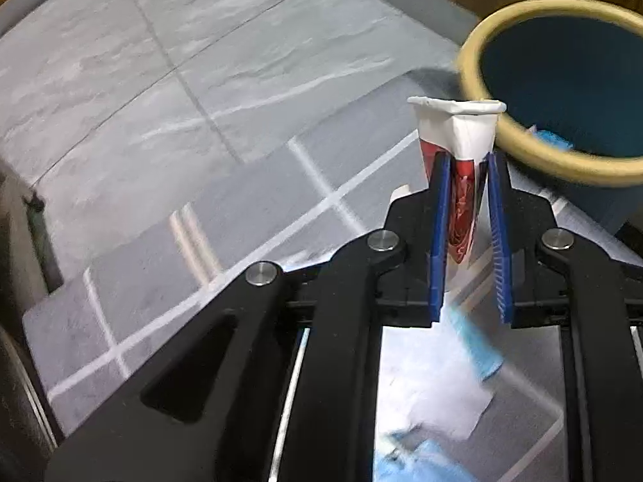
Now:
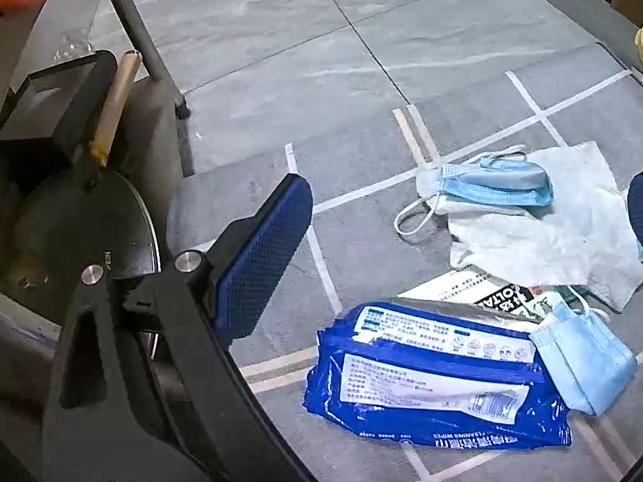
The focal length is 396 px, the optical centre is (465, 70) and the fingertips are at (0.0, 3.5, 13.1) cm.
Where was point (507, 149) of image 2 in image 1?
[295, 255]
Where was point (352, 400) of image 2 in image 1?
out of view
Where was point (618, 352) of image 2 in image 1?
out of view
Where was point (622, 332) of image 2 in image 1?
[471, 459]
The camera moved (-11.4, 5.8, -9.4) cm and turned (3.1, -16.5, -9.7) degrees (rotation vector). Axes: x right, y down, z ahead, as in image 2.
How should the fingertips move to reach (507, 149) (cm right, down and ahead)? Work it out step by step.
Same point in image 1: (295, 255)
Lens distortion: too large to triangulate
Depth ≈ 36.5 cm
Right of the camera ≈ 3.9 cm
Down from the camera ≈ 7.5 cm
Offset = (right, down, depth) - fingertips = (3.9, 7.5, 36.5) - (0.0, 3.5, 13.1) = (3.9, 4.0, 23.4) cm
Is that point where the fingertips would close? no
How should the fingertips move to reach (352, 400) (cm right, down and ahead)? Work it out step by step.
Same point in image 1: out of view, so can't triangulate
Depth ≈ 17.1 cm
Right of the camera ≈ -6.9 cm
Down from the camera ≈ 20.2 cm
Offset = (right, down, depth) - fingertips = (-6.9, 20.2, 17.1) - (0.0, 3.5, 13.1) = (-6.9, 16.7, 4.0) cm
Is that point where the fingertips would close? no
